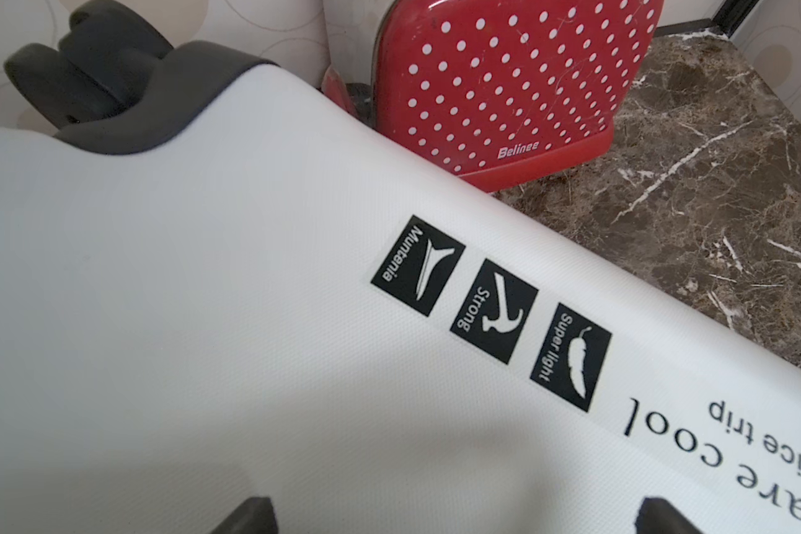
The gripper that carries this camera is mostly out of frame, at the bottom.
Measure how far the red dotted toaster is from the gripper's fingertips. 0.274 m in a straight line.
